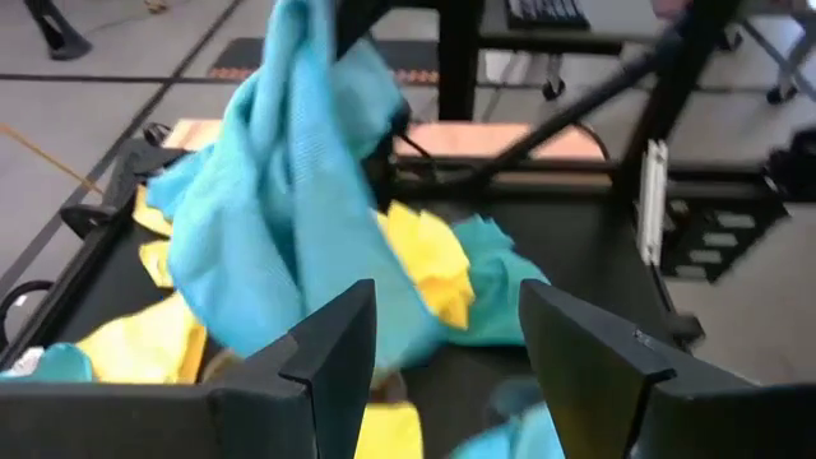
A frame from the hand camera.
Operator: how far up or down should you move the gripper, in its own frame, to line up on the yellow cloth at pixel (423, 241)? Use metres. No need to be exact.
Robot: 0.11 metres down
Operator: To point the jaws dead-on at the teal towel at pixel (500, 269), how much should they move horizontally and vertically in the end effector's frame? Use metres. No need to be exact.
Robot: 0.08 metres right, 0.13 metres down
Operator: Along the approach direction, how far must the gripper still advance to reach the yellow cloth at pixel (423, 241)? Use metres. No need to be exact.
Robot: 0.35 metres
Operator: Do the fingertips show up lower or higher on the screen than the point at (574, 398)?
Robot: higher
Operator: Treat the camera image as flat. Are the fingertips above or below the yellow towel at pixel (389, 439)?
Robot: above
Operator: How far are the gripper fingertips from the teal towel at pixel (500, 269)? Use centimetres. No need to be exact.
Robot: 33 centimetres
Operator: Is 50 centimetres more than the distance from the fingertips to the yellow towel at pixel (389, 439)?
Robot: yes
